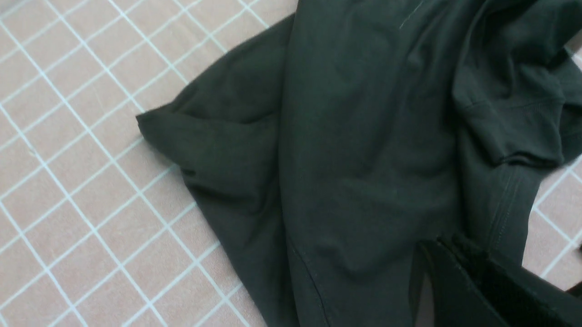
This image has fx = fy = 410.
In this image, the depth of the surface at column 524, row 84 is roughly 373 millimeters.
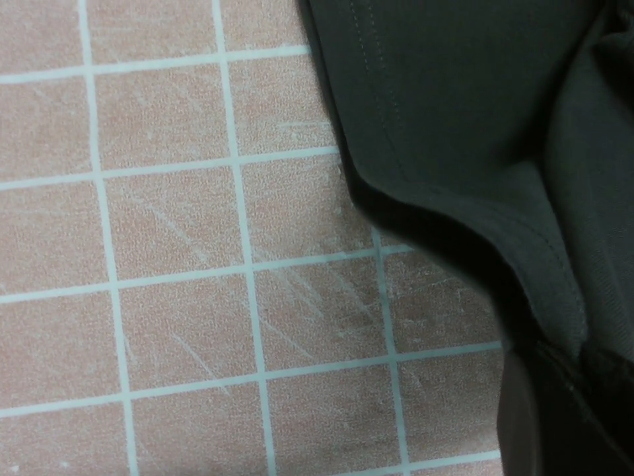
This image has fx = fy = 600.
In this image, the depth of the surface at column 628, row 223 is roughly 217 millimeters.
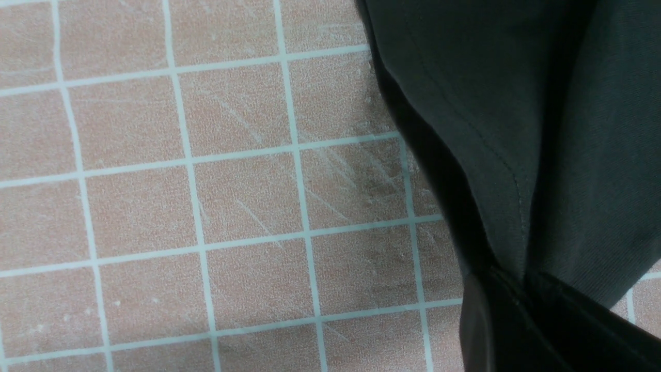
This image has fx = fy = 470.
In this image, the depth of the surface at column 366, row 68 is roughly 210 millimeters.
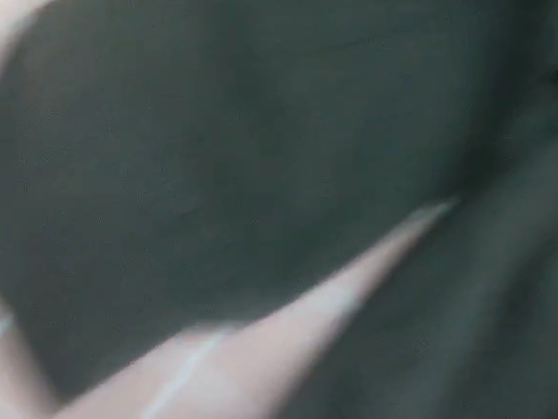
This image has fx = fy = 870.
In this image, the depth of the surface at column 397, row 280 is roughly 257 millimeters.
